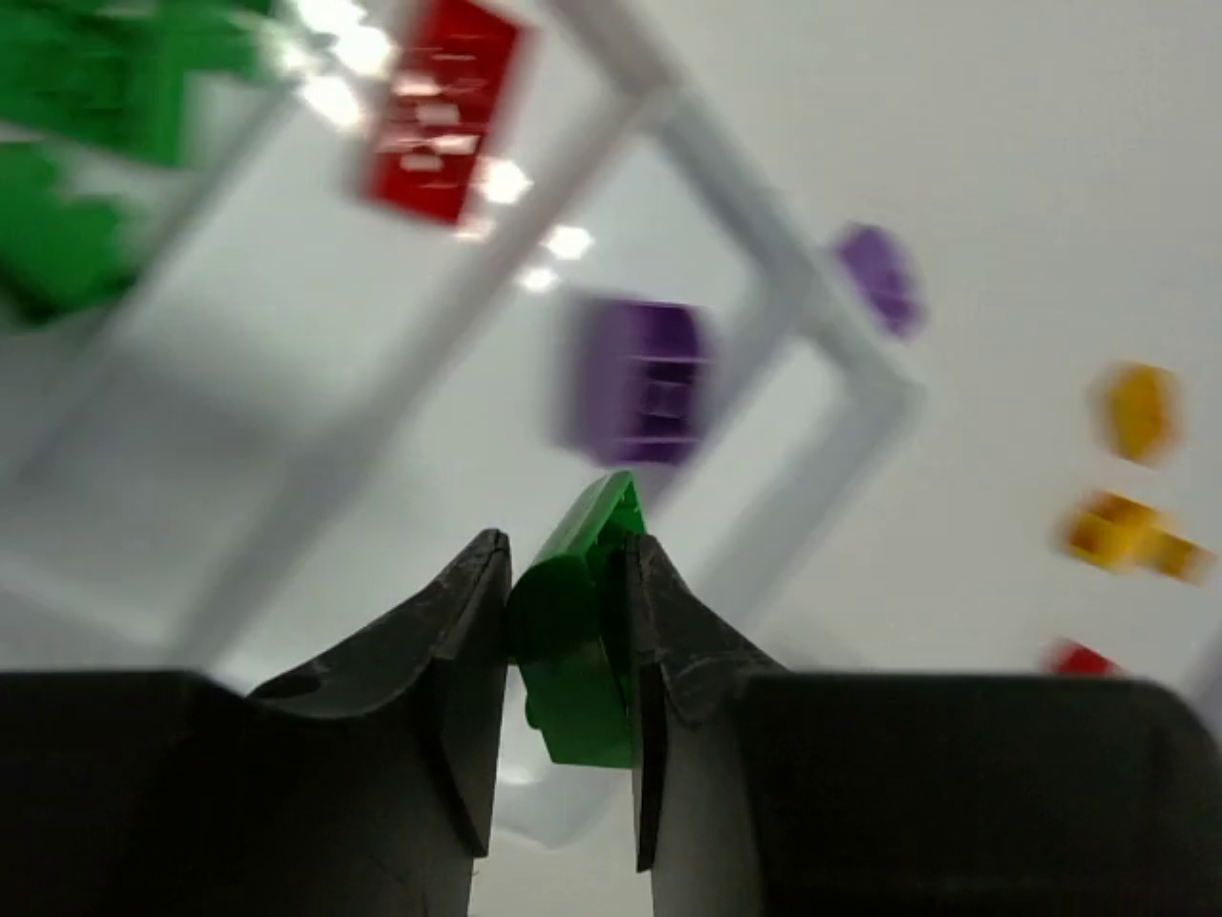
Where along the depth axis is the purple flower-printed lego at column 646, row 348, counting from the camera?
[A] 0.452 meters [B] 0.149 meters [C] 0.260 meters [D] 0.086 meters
C

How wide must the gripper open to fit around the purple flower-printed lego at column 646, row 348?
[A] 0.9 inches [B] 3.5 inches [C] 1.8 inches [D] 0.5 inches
C

